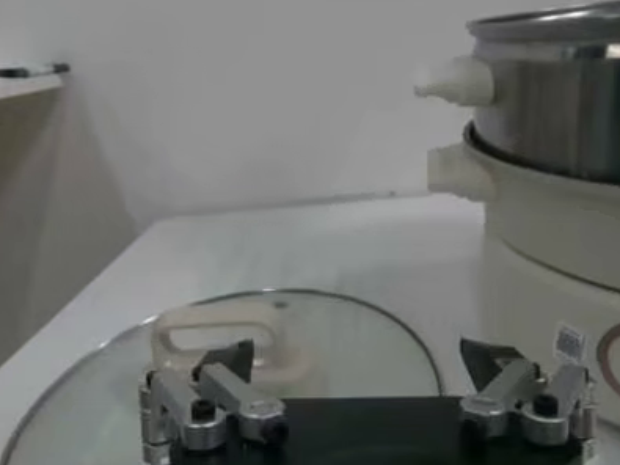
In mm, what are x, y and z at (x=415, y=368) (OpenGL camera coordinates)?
(73, -94, -358)

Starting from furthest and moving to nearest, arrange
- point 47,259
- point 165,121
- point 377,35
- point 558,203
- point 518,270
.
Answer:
point 47,259
point 165,121
point 377,35
point 518,270
point 558,203

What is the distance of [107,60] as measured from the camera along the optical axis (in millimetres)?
691

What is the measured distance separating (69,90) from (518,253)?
0.640 m

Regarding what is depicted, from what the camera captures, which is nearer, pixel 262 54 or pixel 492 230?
pixel 492 230

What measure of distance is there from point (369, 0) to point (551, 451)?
0.593 metres

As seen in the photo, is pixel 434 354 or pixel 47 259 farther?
pixel 47 259

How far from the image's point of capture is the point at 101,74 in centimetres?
69.9

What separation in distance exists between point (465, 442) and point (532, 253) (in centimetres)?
17.5

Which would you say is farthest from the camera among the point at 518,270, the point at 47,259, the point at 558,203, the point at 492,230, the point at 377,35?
the point at 47,259

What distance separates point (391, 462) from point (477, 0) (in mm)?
607

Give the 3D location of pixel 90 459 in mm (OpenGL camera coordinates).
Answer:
(-137, -141, -325)

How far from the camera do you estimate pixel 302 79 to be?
0.671 metres

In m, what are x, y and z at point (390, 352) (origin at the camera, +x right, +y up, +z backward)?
(0.059, -0.088, -0.379)

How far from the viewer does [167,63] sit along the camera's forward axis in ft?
2.242

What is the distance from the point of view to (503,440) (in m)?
0.149

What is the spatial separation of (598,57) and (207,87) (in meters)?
0.548

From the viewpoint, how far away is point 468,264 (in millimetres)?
496

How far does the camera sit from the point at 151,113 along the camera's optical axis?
711 millimetres

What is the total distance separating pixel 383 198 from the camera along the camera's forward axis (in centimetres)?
71.1

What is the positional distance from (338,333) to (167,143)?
43.5 centimetres

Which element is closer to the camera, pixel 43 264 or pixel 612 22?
pixel 612 22

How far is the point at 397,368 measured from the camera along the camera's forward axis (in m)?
0.360
